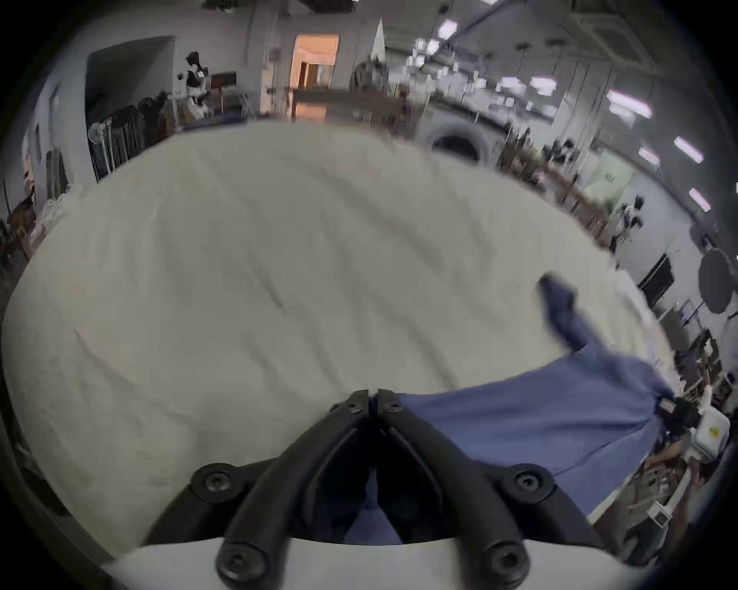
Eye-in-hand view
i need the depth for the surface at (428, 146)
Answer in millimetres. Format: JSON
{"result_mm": 1185}
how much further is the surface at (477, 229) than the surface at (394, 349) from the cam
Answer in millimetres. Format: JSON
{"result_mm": 166}
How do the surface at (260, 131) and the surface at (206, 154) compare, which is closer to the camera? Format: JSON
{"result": "surface at (206, 154)"}
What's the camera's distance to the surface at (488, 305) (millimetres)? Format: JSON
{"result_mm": 230}
